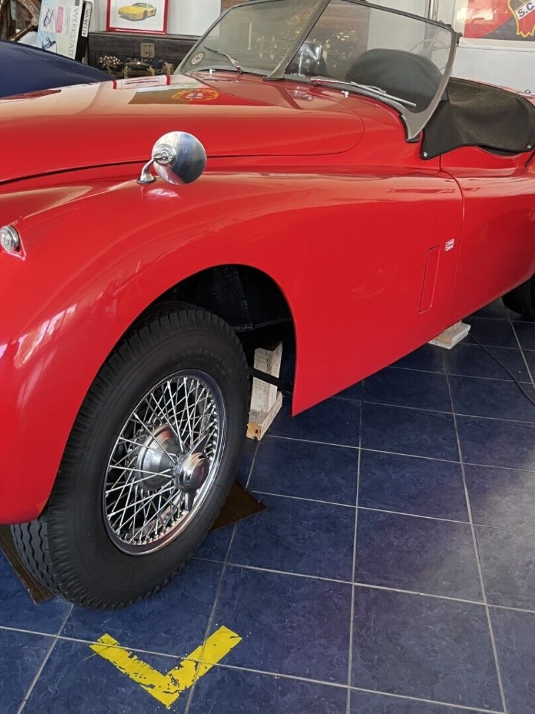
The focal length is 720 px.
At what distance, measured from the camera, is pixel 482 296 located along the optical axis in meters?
2.68

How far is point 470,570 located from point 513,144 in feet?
5.56

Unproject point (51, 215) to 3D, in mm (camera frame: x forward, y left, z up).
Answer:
(1355, 414, 270)

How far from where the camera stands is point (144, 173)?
1.48 m

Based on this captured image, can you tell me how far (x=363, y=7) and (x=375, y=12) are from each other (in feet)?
0.20

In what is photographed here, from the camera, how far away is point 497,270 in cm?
269

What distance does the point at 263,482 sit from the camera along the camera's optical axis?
88.1 inches

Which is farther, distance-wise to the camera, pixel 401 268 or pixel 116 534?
pixel 401 268

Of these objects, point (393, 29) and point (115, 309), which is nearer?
point (115, 309)

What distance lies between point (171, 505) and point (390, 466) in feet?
2.81

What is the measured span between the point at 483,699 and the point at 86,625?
0.88m

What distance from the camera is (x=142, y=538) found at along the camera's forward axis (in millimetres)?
1728

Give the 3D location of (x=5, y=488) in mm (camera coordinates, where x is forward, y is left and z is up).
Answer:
(1326, 477, -238)

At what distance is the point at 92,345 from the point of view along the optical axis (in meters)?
1.34

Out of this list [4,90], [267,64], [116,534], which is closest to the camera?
[116,534]

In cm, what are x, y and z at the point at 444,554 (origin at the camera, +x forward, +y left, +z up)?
(201, -47, -52)

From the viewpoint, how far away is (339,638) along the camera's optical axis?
1.72 meters

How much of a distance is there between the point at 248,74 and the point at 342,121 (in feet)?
1.84

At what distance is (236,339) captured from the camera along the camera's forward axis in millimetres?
1745

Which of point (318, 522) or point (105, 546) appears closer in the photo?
point (105, 546)

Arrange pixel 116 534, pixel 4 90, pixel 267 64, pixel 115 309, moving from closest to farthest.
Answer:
pixel 115 309 < pixel 116 534 < pixel 267 64 < pixel 4 90

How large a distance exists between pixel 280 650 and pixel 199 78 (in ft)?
6.00

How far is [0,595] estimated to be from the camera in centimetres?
176
